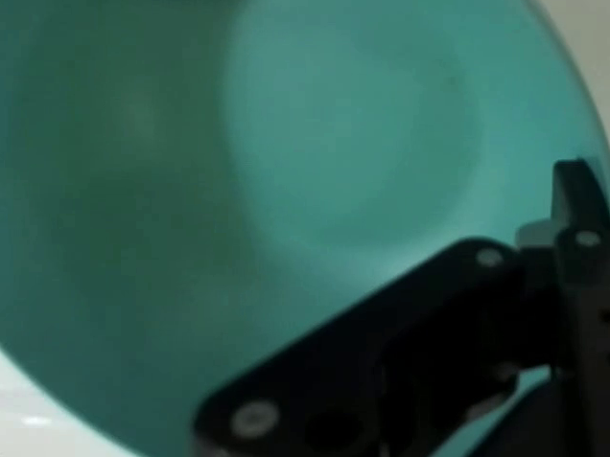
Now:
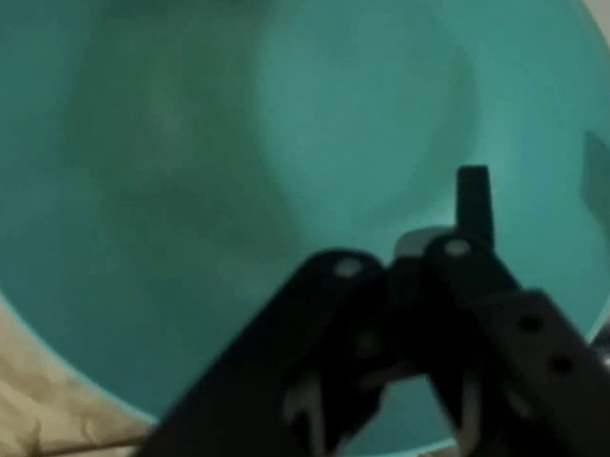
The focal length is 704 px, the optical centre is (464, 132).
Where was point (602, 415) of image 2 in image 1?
on the gripper
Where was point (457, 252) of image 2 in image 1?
on the gripper
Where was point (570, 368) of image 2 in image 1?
on the gripper
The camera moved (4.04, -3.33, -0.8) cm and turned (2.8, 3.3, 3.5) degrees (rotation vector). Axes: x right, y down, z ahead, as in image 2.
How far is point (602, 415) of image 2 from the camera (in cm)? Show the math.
Match in image 1: it moves with the camera, so can't triangulate
Depth ≈ 7.7 cm
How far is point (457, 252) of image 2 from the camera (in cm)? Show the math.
Match in image 1: it moves with the camera, so can't triangulate
Depth ≈ 12.2 cm
